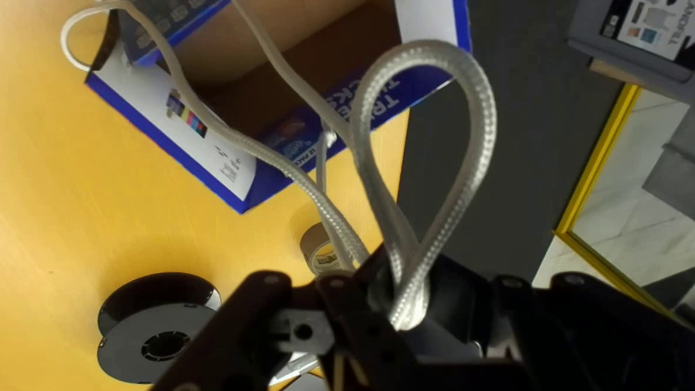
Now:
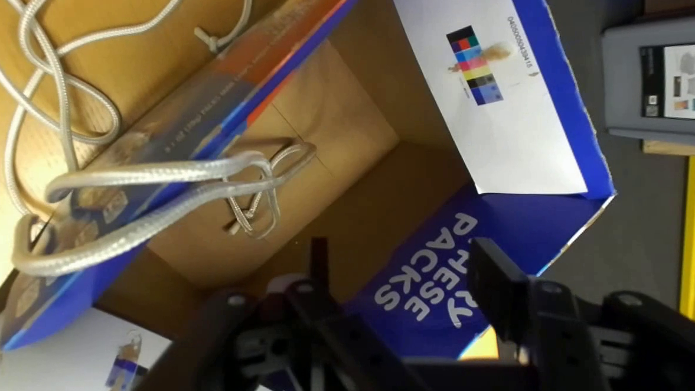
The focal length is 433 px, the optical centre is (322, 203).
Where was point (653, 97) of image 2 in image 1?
[615, 18]
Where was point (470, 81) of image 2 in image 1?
out of view
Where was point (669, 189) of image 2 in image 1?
[597, 109]
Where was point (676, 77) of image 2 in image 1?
[641, 3]
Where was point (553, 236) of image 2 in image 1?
[432, 81]
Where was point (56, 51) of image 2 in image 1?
out of view
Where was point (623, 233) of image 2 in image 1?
[545, 139]
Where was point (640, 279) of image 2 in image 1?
[544, 180]
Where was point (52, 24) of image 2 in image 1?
out of view
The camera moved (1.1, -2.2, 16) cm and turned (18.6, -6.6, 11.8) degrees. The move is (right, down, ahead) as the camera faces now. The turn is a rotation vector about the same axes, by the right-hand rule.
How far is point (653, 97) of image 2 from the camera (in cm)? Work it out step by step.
Same point in image 1: (615, 18)
Lens distortion: small
Corrected for the turn = (615, 18) rotated by (-18.6, 6.6, -11.8) degrees = (628, 102)
Disparity in x = 628 - 653 = -25 px
Pixels from centre = 628 - 322 = 306 px
Depth = (focal length × move right - pixels from centre × move ahead) / disparity = (433 × 1.1 - 306 × 16) / (-25) = (476.3 - 4896) / (-25) = -4419.7 / (-25) = 176.8 cm
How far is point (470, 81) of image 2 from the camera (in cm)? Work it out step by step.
Same point in image 1: out of view, so can't triangulate
Estimated depth ≈ 21.8 cm
